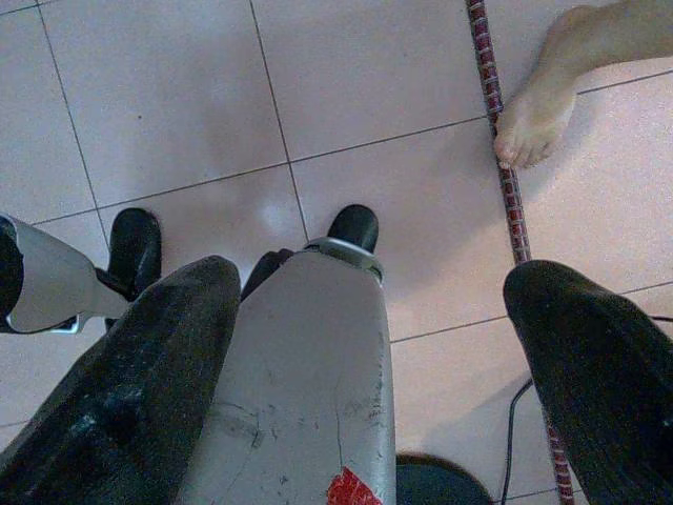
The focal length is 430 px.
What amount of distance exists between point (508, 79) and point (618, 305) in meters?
0.60

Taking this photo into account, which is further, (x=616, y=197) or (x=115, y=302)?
(x=616, y=197)

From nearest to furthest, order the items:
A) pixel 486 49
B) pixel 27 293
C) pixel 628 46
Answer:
pixel 27 293 → pixel 628 46 → pixel 486 49

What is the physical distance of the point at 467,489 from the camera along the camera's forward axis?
0.69 metres

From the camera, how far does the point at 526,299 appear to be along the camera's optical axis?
0.301 feet

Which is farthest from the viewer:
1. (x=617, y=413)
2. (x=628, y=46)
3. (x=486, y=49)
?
(x=486, y=49)

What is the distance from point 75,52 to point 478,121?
1.896ft

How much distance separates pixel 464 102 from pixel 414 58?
0.305ft

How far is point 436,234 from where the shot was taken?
0.63 m

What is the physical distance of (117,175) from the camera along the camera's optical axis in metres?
0.62

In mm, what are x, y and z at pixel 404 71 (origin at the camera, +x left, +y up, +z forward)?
(-98, 249, 593)

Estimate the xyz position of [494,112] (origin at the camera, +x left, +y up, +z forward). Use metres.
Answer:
(-0.226, 0.192, 0.595)

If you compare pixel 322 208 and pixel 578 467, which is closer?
pixel 578 467

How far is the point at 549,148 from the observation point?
56.8cm

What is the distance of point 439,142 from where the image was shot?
606mm

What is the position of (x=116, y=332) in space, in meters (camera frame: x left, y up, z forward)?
(0.034, -0.013, 0.066)

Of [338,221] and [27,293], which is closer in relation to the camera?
[27,293]

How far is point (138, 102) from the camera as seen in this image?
0.60 m

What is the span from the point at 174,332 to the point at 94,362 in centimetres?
1.2

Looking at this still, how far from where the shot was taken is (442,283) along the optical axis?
2.100ft

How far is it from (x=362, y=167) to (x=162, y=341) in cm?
57.3

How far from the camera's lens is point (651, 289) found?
63.1cm

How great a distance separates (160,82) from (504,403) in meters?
0.71
